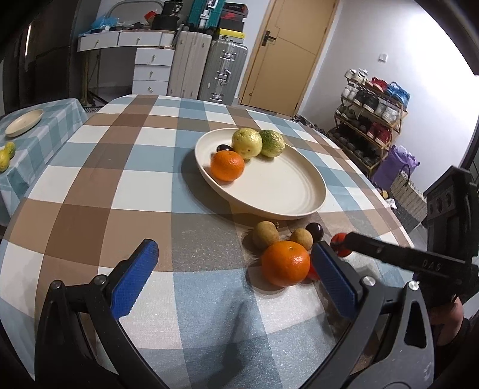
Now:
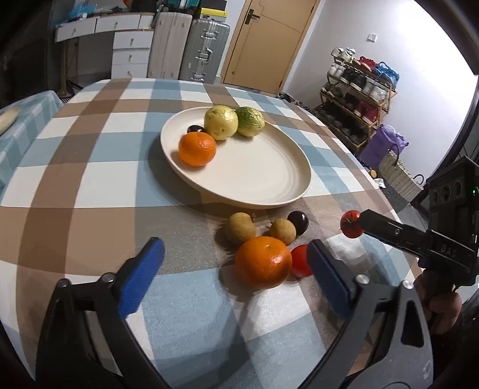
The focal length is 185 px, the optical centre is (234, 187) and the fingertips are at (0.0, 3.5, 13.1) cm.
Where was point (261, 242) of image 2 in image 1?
[285, 244]
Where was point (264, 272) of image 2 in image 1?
[287, 269]
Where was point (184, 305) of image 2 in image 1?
[214, 299]
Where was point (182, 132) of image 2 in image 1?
[211, 150]
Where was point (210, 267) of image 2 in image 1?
[239, 267]
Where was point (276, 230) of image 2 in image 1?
[296, 237]
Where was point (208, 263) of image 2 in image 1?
[237, 264]
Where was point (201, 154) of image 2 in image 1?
[232, 171]
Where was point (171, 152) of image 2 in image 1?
[203, 167]
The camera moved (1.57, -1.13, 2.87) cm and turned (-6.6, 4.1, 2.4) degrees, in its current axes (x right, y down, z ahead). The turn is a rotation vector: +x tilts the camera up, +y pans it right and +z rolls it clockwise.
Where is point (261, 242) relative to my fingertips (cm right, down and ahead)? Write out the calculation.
In image 1: (285, 244)
Lens distortion: too large to triangulate
Depth by eye ≈ 14.4 cm
Right of the camera ≈ 2.2 cm
Down from the camera ≈ 4.4 cm
Offset = (right, down, depth) − fingertips = (2.2, 4.4, 14.4) − (0.0, 3.5, 13.1) = (2.2, 0.9, 1.3) cm
Between the fingers? maybe
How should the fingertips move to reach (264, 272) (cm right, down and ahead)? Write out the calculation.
In image 1: (287, 269)
Lens distortion: noticeable, but triangulation still works here
With the camera's turn undone = (287, 269) rotated by (6.6, -4.1, -2.4) degrees = (274, 242)
Shift in y = 242 − 272 = -30 px
Pixels from centre = 242 − 187 = 55 px
Depth = (focal length × move down − pixels from centre × move ahead) / shift = (185 × (-1.13) − 55 × 2.87) / (-30) = (-209.05 − 157.85) / (-30) = -366.9 / (-30) = 12.2 cm
Right of the camera ≈ 2.1 cm
Down from the camera ≈ 6.1 cm
Offset = (right, down, depth) − fingertips = (2.1, 6.1, 12.2) − (0.0, 3.5, 13.1) = (2.1, 2.6, -0.9) cm
Between the fingers? no
